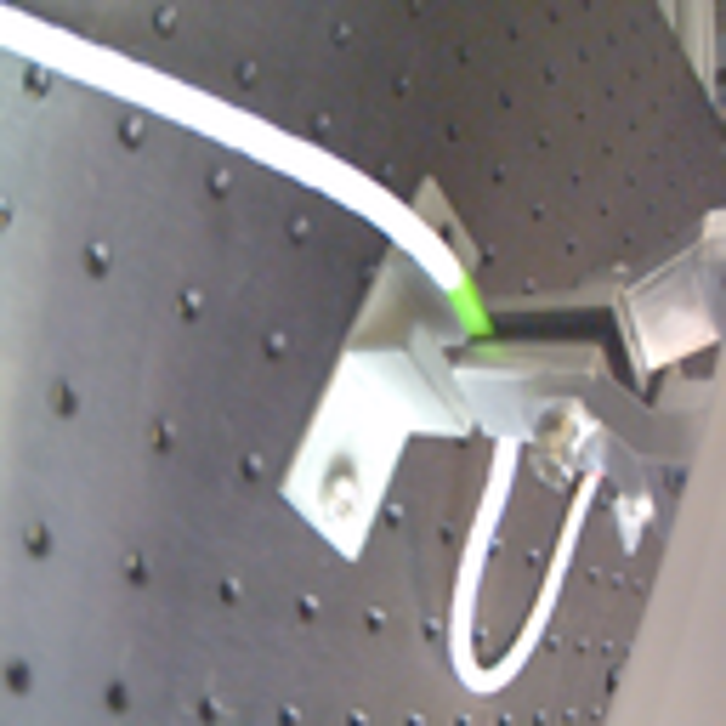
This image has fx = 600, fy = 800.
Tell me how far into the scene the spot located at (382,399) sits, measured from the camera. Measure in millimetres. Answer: 174 mm
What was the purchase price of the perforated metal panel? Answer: The photo cannot show that.
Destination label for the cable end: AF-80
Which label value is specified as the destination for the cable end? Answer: AF-80
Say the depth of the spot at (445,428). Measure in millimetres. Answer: 166 mm
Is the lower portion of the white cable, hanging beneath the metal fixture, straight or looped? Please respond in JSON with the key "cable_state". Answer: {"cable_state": "looped"}
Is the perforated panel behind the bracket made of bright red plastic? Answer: No, it is grey and metallic.
